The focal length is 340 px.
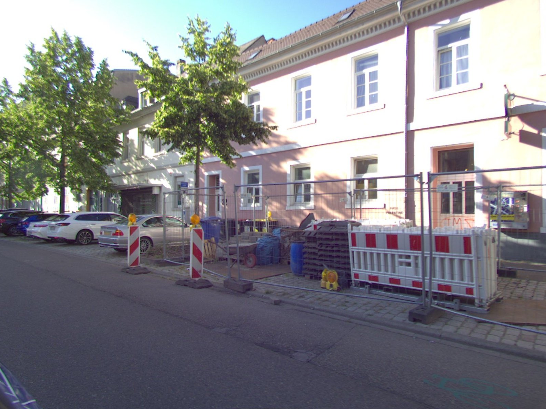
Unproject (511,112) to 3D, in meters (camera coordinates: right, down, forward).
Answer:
(6.65, -2.50, 9.54)

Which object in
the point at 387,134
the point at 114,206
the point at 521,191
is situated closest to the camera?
the point at 521,191

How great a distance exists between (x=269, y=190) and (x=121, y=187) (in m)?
11.8

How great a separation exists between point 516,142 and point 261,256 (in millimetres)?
7875

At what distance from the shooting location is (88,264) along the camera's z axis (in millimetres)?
10123

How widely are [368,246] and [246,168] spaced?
37.3 ft

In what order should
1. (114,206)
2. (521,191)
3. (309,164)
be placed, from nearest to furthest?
(521,191), (309,164), (114,206)

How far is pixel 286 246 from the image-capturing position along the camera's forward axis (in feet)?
30.9

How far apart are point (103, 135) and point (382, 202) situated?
1725 cm

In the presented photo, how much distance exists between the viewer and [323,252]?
7.08 metres

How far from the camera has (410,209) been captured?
1163 cm

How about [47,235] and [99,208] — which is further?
[99,208]

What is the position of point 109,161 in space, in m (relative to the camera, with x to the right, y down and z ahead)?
(-10.85, -2.76, 22.45)

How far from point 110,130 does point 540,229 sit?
22241 millimetres

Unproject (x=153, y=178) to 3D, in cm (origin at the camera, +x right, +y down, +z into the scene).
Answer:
(-799, -171, 2263)

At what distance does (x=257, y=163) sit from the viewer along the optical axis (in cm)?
1632

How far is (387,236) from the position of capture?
19.1ft

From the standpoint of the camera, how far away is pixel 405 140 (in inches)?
463

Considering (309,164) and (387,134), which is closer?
(387,134)

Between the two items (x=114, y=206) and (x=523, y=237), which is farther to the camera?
(x=114, y=206)

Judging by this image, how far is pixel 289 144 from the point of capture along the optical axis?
49.4 ft

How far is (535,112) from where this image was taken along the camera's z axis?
942cm

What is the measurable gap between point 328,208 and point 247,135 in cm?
492
